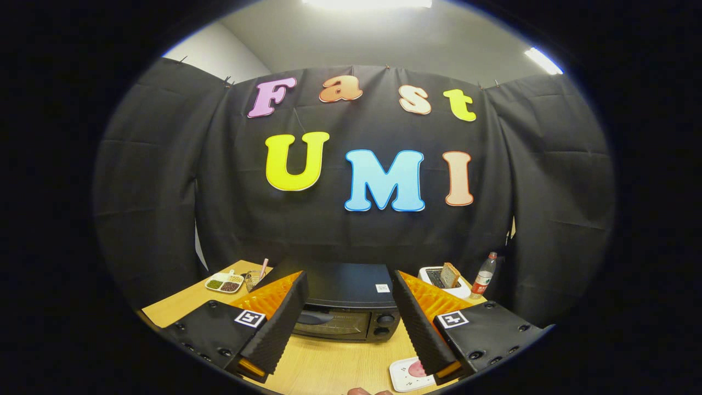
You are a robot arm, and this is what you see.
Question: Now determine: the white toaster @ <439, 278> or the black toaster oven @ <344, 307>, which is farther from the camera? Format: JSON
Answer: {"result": "white toaster"}

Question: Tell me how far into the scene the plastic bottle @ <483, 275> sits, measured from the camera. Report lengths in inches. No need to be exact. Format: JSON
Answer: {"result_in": 18}

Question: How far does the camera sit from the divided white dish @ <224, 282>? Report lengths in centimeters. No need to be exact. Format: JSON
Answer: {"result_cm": 46}

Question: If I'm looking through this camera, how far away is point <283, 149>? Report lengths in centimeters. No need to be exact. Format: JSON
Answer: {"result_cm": 73}

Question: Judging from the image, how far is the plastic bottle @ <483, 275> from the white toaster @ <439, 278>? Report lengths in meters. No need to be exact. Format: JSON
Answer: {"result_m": 0.22}

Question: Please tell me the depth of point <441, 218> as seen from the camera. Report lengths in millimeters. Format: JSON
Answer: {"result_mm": 736}

